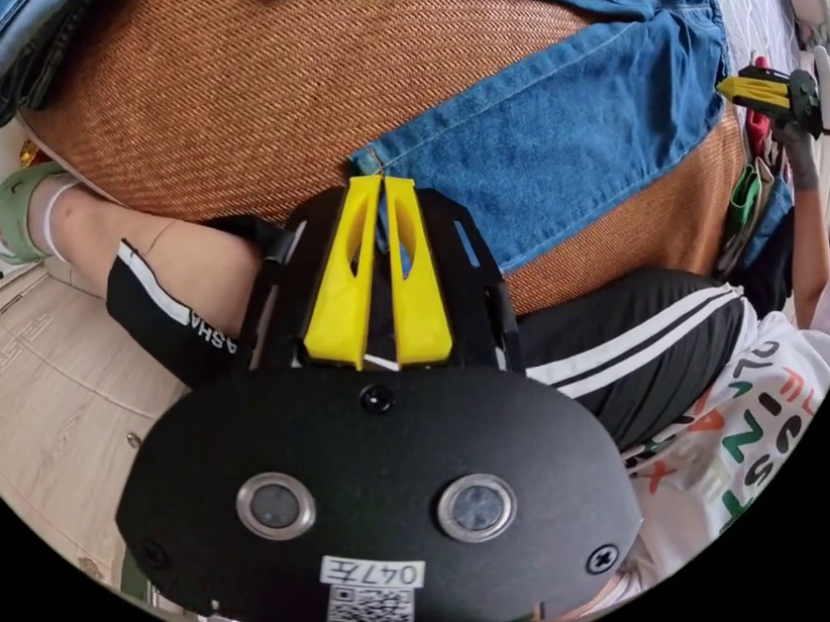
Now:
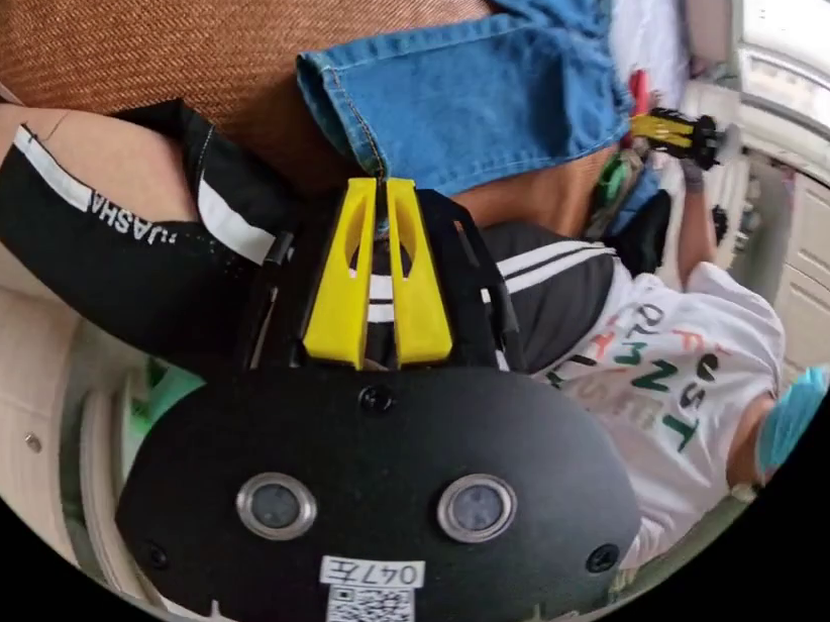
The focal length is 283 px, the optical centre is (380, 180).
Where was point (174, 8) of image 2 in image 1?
[237, 126]
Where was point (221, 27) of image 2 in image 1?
[288, 138]
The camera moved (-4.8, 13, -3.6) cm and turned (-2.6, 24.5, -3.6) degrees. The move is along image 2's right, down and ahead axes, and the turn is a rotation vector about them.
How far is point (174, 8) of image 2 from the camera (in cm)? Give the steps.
Match in image 1: (237, 126)
Lens distortion: too large to triangulate
Depth: about 28.8 cm
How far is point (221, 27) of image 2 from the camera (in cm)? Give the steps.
Match in image 1: (288, 138)
Lens distortion: too large to triangulate
Depth: about 33.3 cm
